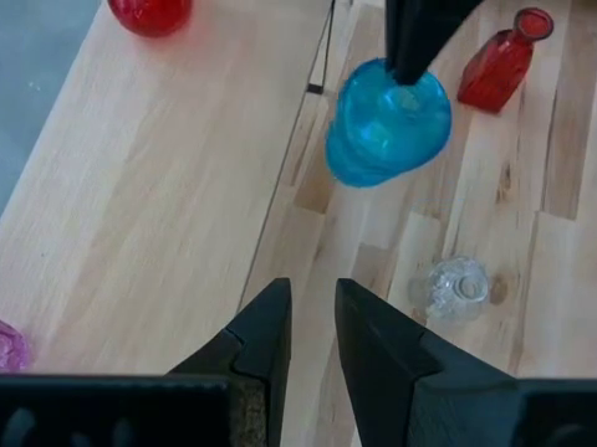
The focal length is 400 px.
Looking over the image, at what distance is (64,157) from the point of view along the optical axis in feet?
1.015

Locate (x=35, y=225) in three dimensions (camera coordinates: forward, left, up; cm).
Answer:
(29.5, 20.0, -0.1)

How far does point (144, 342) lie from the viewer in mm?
275

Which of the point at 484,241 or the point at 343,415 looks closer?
the point at 343,415

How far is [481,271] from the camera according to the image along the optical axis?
37.9 centimetres

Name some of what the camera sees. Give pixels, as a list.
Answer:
- red vase (149, 13)

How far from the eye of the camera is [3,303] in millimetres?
279

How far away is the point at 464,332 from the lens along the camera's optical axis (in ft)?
1.388

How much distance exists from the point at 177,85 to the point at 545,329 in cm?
43.2

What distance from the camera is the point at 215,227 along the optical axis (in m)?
0.297

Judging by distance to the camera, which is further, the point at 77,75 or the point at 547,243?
the point at 547,243

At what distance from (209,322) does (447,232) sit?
288 millimetres

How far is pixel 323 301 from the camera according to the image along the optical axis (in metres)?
0.429

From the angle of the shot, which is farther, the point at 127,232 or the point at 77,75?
the point at 77,75

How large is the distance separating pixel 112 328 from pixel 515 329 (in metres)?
0.387

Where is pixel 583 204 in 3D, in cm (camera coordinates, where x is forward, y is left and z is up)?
(45.9, -31.8, 2.1)

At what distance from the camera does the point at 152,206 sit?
0.984 ft

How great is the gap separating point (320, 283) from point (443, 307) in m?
0.125
